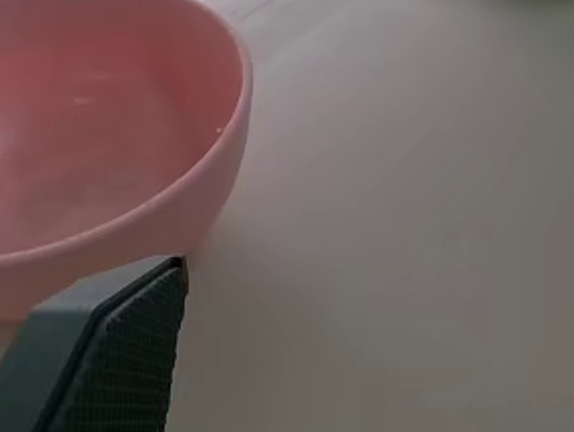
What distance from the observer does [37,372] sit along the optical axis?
7.2 cm

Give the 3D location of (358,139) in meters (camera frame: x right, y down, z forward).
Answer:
(0.028, -0.029, 0.304)

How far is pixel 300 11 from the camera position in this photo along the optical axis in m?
0.373

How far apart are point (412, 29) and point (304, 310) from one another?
161 millimetres

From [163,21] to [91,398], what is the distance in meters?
0.225

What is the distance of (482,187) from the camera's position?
0.913ft

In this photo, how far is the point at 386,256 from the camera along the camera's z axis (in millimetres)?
262

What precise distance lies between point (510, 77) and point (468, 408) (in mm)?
156

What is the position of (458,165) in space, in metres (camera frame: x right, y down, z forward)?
(0.064, -0.018, 0.288)

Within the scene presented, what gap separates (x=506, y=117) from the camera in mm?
302

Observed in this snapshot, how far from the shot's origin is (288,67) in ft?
1.123

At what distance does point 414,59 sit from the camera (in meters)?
0.336

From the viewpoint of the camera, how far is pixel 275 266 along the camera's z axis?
0.865 feet

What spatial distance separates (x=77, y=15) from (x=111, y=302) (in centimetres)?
23.7

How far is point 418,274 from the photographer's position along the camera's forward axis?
0.255 meters

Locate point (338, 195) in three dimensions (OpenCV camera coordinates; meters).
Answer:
(0.019, -0.007, 0.284)
